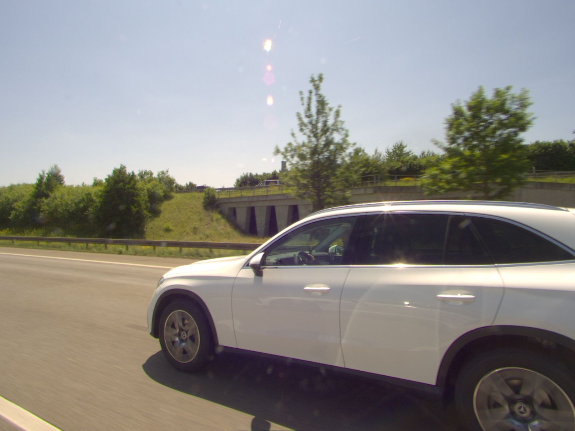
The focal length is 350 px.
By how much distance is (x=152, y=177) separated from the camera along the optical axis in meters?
48.7

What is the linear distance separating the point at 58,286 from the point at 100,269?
11.9ft

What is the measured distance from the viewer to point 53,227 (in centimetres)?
4180

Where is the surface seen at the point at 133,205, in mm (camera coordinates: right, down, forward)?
(-15541, -997, 35001)

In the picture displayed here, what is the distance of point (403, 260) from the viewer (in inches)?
158

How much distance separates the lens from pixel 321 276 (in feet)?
9.60

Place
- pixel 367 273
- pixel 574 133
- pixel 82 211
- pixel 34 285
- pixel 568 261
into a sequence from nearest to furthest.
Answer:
1. pixel 568 261
2. pixel 367 273
3. pixel 34 285
4. pixel 82 211
5. pixel 574 133

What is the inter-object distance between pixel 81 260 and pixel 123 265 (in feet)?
10.7

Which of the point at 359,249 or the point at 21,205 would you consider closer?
the point at 359,249

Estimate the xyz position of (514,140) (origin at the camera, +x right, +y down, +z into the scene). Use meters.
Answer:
(10.00, -3.20, 16.11)

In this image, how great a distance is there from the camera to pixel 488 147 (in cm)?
1909

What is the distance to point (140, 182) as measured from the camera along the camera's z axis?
145 ft

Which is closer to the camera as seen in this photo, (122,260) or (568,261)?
(568,261)

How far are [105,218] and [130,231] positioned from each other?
282 cm

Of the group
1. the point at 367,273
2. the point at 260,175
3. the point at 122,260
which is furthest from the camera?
the point at 260,175

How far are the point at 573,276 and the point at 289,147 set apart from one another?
1899 cm

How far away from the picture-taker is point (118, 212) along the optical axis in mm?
33809

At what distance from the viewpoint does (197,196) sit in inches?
1961

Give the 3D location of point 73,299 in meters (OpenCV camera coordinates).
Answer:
(-4.47, 1.68, 7.13)

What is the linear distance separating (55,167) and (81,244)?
4511 centimetres

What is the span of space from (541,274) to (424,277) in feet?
3.02

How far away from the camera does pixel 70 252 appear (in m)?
19.6

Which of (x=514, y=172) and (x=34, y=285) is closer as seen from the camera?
(x=34, y=285)
